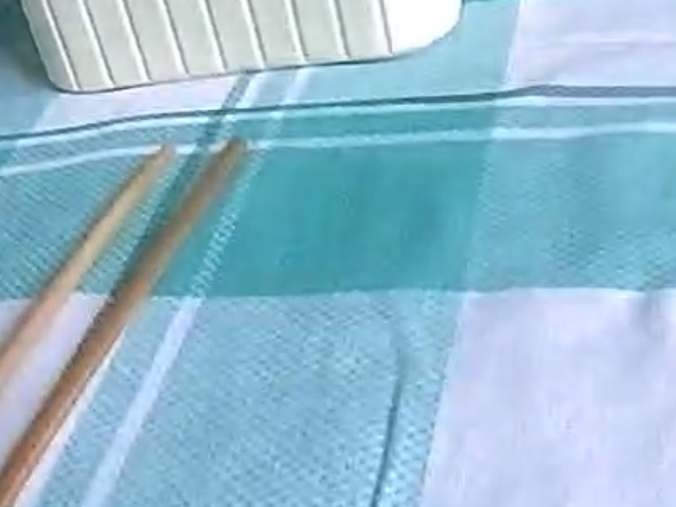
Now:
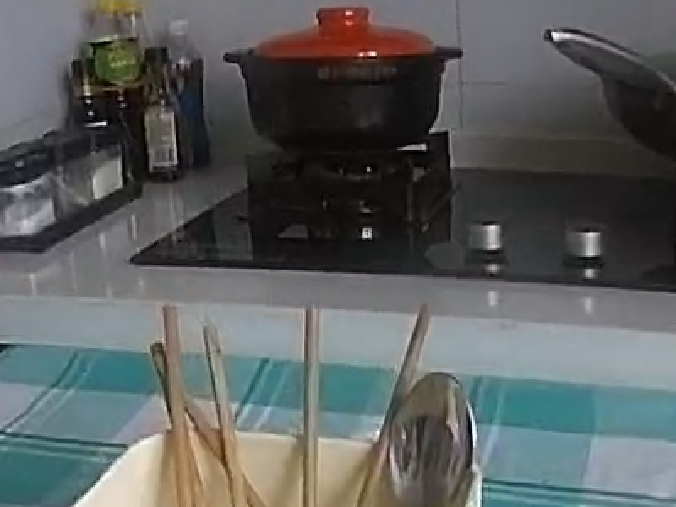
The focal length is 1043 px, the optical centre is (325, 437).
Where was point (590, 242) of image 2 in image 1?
out of view
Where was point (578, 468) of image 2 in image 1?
out of view
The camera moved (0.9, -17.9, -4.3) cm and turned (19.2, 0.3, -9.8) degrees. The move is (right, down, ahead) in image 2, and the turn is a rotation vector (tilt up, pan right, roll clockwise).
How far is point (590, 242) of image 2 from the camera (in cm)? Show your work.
Match in image 1: out of view, so can't triangulate
Depth ≈ 88.9 cm
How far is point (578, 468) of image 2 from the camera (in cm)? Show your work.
Match in image 1: out of view, so can't triangulate
Depth ≈ 68.9 cm
